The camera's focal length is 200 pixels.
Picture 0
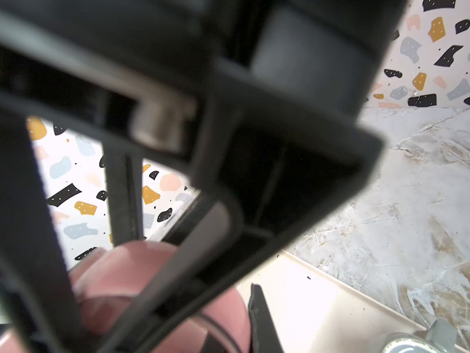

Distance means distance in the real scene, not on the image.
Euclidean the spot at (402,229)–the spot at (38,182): 40.0 centimetres
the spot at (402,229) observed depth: 29.2 centimetres
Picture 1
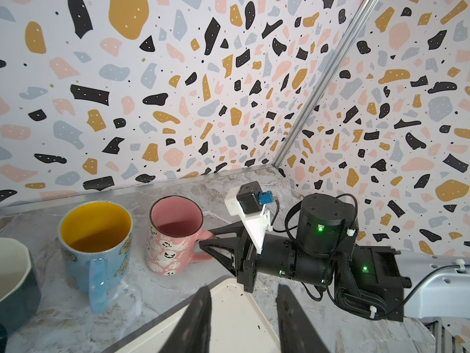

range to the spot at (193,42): 39.9 centimetres
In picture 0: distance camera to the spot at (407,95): 51.0 centimetres
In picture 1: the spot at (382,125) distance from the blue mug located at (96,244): 81.1 centimetres
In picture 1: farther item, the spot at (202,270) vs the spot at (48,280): the spot at (202,270)
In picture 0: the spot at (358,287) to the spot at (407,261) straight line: 7.7 centimetres
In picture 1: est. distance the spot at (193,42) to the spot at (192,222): 32.4 centimetres
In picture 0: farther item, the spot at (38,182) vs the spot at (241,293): the spot at (241,293)
